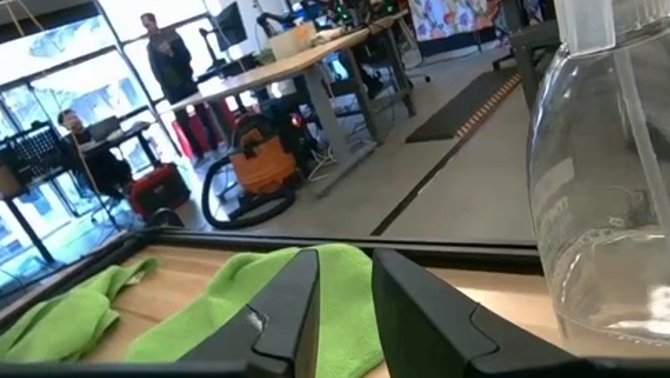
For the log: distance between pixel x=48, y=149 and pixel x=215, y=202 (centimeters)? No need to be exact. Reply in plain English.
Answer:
The estimated distance from pixel x=215, y=202 to pixel x=48, y=149 is 159 centimeters.
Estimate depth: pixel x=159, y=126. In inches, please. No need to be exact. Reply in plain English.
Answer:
Pixel x=159, y=126 is at a depth of 179 inches.
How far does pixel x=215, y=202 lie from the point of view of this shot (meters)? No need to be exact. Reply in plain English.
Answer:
The camera is separated from pixel x=215, y=202 by 3.66 meters.
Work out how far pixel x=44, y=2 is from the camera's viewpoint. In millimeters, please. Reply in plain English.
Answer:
The estimated depth of pixel x=44, y=2 from the camera is 4541 millimeters.
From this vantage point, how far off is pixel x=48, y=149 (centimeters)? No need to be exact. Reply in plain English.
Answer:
Relative to the camera, pixel x=48, y=149 sits at a depth of 378 centimeters.
